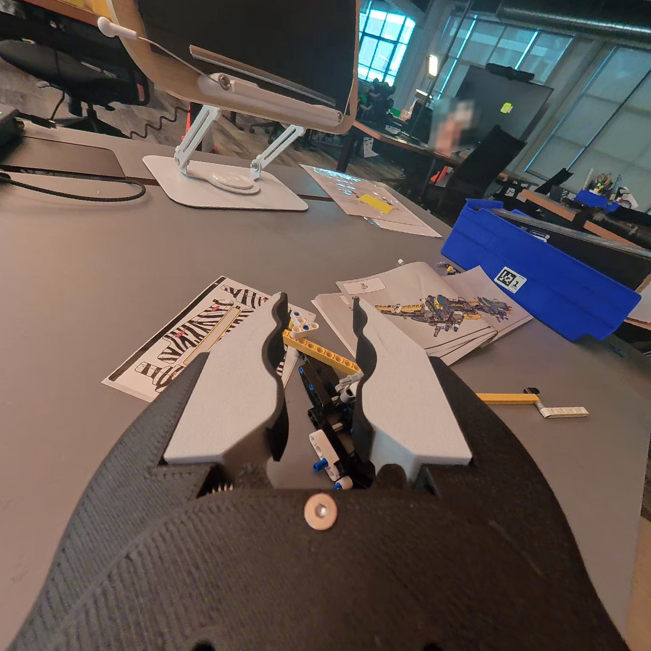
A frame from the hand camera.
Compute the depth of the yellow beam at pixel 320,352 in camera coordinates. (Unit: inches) 8.4
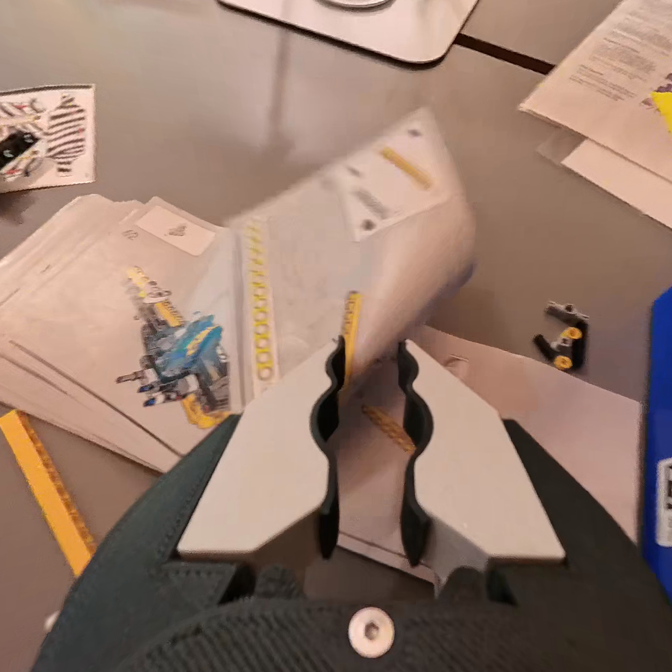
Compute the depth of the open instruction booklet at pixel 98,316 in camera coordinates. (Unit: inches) 9.0
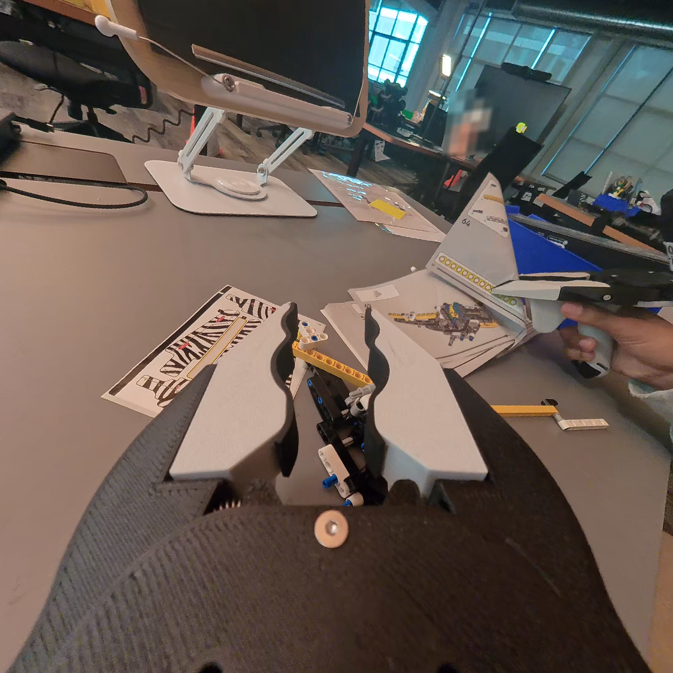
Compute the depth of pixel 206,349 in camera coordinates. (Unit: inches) 8.5
